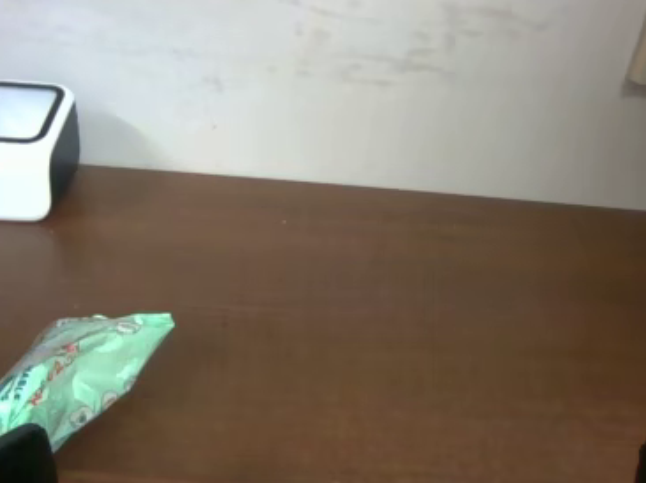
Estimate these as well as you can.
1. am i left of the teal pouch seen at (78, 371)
no
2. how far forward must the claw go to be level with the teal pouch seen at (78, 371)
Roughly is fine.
Approximately 0.16 m.
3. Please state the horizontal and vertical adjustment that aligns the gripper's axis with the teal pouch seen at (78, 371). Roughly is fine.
Left by 0.13 m, down by 0.11 m.
